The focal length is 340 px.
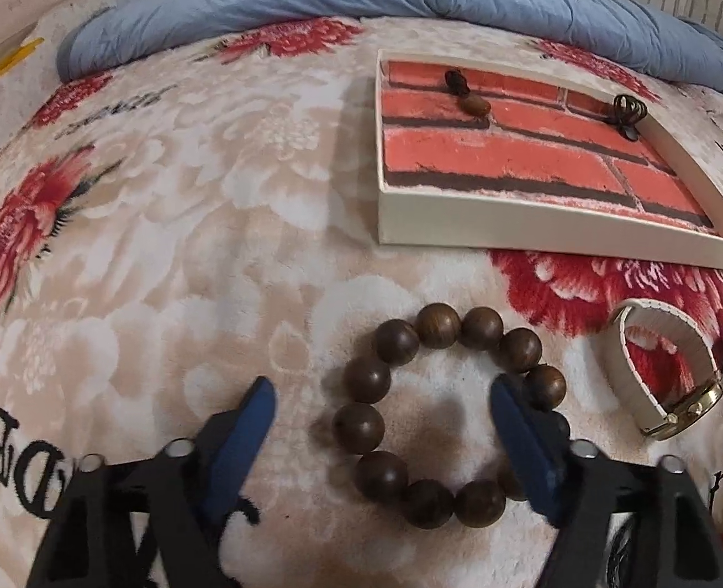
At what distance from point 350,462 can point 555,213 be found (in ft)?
0.473

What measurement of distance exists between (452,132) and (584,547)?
0.263 metres

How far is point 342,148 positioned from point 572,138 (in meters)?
0.211

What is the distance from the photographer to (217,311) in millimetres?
154

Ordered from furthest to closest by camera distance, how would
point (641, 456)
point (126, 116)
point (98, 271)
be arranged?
point (126, 116), point (98, 271), point (641, 456)

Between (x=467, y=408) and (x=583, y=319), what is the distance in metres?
0.081

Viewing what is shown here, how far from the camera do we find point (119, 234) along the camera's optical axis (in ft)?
0.618

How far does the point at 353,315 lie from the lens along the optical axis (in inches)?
6.04

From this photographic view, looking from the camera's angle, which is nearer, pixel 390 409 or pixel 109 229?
pixel 390 409

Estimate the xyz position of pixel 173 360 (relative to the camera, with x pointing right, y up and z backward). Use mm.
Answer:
(-89, -31, -141)

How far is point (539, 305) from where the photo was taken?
0.155m

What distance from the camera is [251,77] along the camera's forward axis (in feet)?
1.068

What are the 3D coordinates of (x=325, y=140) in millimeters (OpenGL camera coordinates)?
(-27, 111, -230)

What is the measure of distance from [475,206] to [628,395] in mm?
116

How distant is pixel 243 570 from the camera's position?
9.2cm

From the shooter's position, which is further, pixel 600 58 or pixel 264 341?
pixel 600 58

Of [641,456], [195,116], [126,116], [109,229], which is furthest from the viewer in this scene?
[126,116]

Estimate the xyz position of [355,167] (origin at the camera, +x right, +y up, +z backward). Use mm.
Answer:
(-4, 83, -213)

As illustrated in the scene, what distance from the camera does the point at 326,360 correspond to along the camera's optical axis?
14.2cm

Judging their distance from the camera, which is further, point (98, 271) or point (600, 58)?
point (600, 58)

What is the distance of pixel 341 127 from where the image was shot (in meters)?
0.243

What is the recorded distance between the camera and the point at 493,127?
244 millimetres

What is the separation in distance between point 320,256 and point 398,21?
0.592 meters
